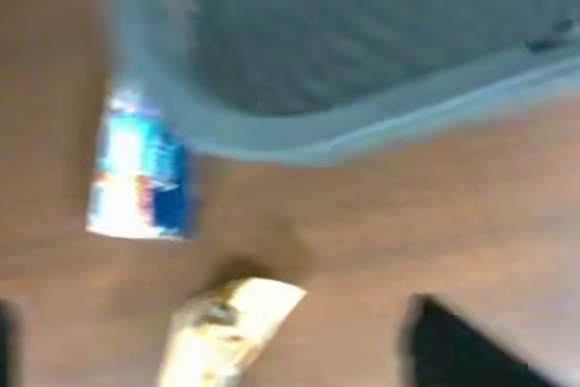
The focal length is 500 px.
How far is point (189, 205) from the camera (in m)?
0.46
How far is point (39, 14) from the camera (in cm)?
55.5
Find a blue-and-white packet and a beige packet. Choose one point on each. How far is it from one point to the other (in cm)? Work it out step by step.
Blue-and-white packet: at (140, 172), depth ≈ 42.7 cm
Beige packet: at (221, 343), depth ≈ 39.0 cm
Gap across the image ≈ 15.0 cm
Depth gap = 42.7 - 39.0 = 3.7 cm
Distance = √(gap across the image² + depth gap²) = √(15.0² + 3.7²) = 15.4 cm
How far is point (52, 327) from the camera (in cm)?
46.7
